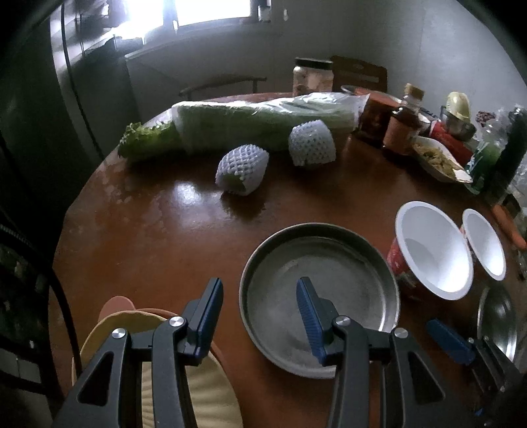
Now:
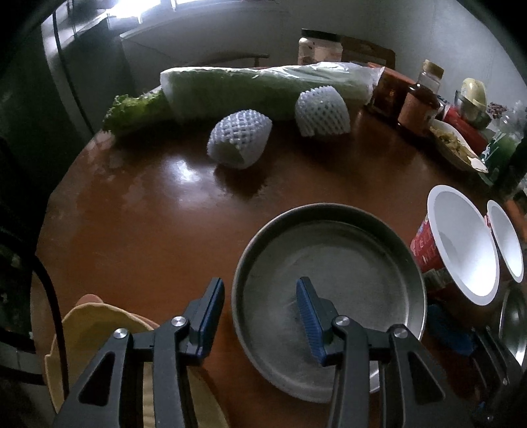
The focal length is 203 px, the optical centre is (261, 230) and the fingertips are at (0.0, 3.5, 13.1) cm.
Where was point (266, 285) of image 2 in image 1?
[265, 288]
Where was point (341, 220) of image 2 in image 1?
[325, 236]
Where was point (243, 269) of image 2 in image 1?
[246, 274]
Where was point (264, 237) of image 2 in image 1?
[263, 250]
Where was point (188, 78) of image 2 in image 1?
[196, 113]
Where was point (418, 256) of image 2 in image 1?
[392, 262]
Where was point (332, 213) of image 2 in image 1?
[318, 231]
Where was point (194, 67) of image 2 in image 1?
[201, 101]
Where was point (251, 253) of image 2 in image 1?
[253, 263]
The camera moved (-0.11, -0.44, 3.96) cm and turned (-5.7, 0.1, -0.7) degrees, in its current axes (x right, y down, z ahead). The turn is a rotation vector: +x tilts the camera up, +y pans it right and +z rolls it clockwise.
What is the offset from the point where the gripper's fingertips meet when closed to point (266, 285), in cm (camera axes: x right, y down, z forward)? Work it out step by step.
Same point in image 1: (265, 288)
Lens distortion: small
Corrected for the turn = (265, 288) rotated by (5.7, -0.1, 0.7) degrees = (264, 267)
Disparity in y = 267 - 285 = -18 px
Pixels from centre = 267 - 230 = 37 px
Depth = (focal length * move down - pixels from centre * move ahead) / disparity = (203 * (-0.44) - 37 * 3.96) / (-18) = (-89.32 - 146.52) / (-18) = -235.84 / (-18) = 13.1 cm
Right of the camera ≈ 0.4 cm
Down from the camera ≈ 3.7 cm
From the fingertips = (right, down, depth) - fingertips = (0.4, 3.7, 13.1) - (0.0, 3.5, 13.1) = (0.4, 0.2, 0.0) cm
Between the fingers? yes
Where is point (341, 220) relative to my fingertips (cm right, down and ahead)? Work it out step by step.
Same point in image 1: (325, 236)
Lens distortion: too large to triangulate
Estimated depth ≈ 15.3 cm
Right of the camera ≈ 6.4 cm
Down from the camera ≈ -0.7 cm
From the fingertips = (right, down, depth) - fingertips = (6.4, -0.7, 15.3) - (0.0, 3.5, 13.1) = (6.4, -4.2, 2.2) cm
Between the fingers? no
